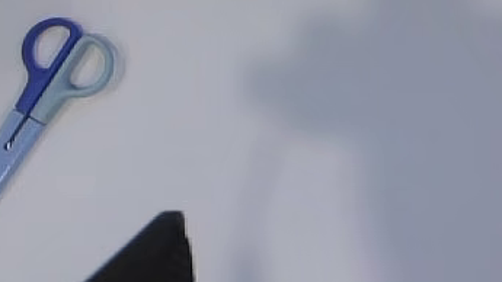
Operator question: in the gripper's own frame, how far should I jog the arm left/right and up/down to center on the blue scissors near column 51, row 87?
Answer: 0.152 m left, 0.089 m down.
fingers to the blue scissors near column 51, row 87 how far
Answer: 0.306 m.
